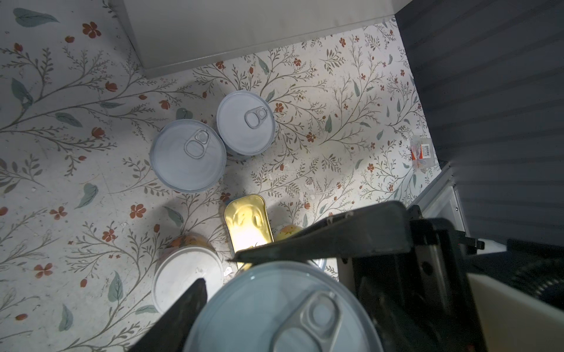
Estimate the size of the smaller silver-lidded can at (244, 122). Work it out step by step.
Actual size ≈ 7.4 cm
Endpoints: (218, 133), (272, 112)
Apparent size = √((272 - 218)² + (133 - 112)²) = 58 px
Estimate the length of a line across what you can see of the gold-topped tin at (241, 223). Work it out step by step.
Actual size ≈ 5.2 cm
Endpoints: (227, 227), (267, 216)
Apparent size = √((267 - 227)² + (227 - 216)²) = 41 px
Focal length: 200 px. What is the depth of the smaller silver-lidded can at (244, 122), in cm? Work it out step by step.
Depth = focal length · actual size / apparent size = 200 · 7.4 / 58 = 25.5 cm
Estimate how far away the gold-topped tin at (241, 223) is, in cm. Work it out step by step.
Depth = focal length · actual size / apparent size = 200 · 5.2 / 41 = 25.4 cm
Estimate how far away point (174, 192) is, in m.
0.258
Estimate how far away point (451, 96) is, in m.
0.521
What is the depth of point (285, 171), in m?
0.334
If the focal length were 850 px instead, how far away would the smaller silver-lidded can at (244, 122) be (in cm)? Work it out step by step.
Depth = focal length · actual size / apparent size = 850 · 7.4 / 58 = 108.4 cm
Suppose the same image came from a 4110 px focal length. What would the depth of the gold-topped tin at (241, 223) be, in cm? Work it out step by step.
Depth = focal length · actual size / apparent size = 4110 · 5.2 / 41 = 521.3 cm
